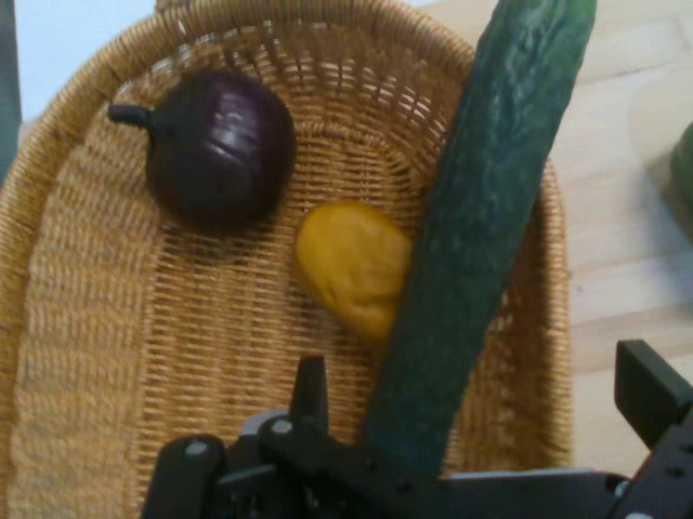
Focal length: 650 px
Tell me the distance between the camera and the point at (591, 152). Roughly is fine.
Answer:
33 cm
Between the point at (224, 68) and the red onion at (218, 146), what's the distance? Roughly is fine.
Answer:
7 cm
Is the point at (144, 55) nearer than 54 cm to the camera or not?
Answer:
yes
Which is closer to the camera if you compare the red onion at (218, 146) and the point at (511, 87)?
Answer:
the point at (511, 87)
